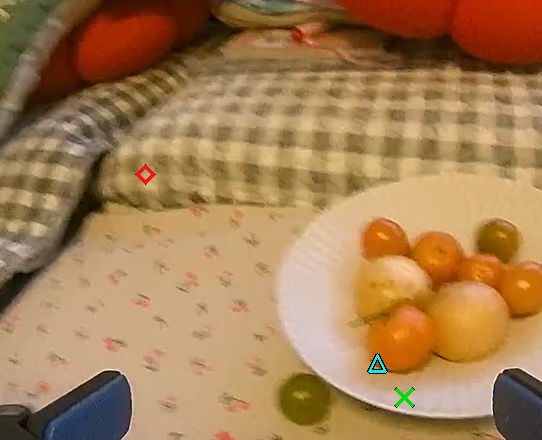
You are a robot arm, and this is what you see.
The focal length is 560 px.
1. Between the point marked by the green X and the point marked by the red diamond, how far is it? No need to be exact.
My estimate is 34 cm.
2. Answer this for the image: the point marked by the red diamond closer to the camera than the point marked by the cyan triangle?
no
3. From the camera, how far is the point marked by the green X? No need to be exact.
27 cm.
